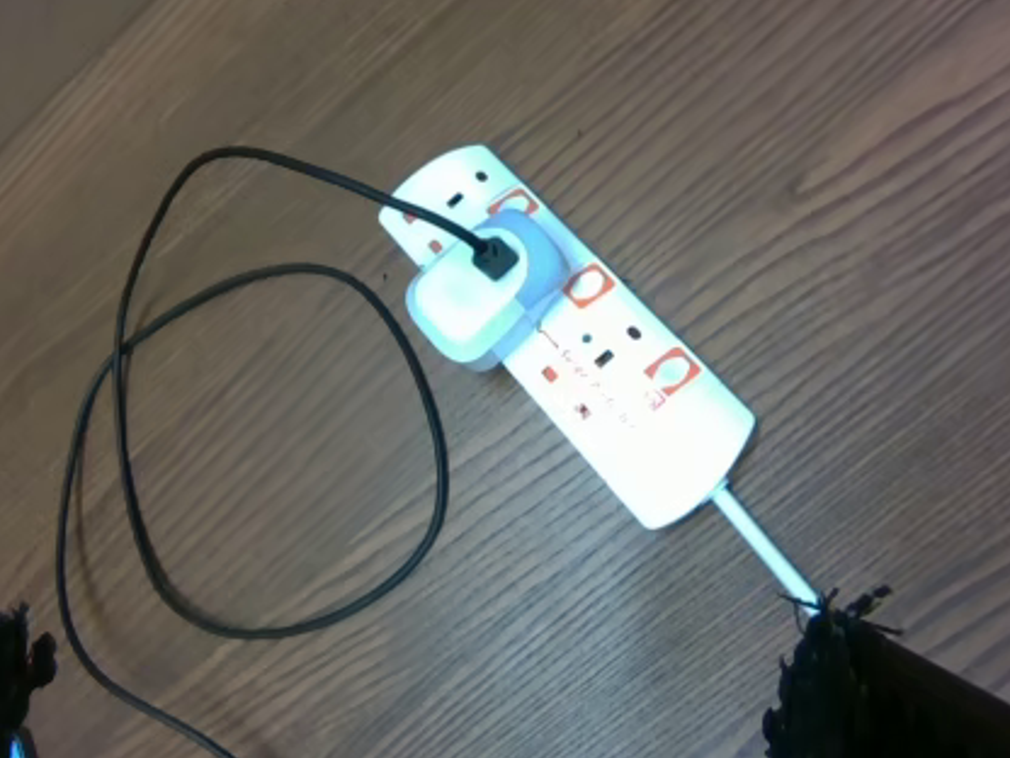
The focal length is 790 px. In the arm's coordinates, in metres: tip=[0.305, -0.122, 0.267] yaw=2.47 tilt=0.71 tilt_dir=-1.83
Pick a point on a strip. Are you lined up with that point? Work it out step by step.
Strip: at (620, 377)
Where the gripper would land, going straight down: (617, 562)
Offset right in the picture: about 0.006 m
Offset up in the picture: about 0.079 m
Picture right, in the arm's axes = (cos(yaw), sin(yaw)) = (cos(2.47), sin(2.47)) = (-0.783, 0.622)
Picture up, in the arm's axes = (-sin(yaw), cos(yaw)) = (-0.622, -0.783)
Move = offset right * picture right + offset up * picture up = 0.006 * (-0.783, 0.622) + 0.079 * (-0.622, -0.783) = (-0.054, -0.058) m
Target = tip + move = (0.305, -0.122) + (-0.054, -0.058) = (0.251, -0.180) m
Distance to move = sqrt((-0.054)^2 + (-0.058)^2) = 0.079 m
Lined up (within 0.02 m)? 0.079 >= 0.02, so no
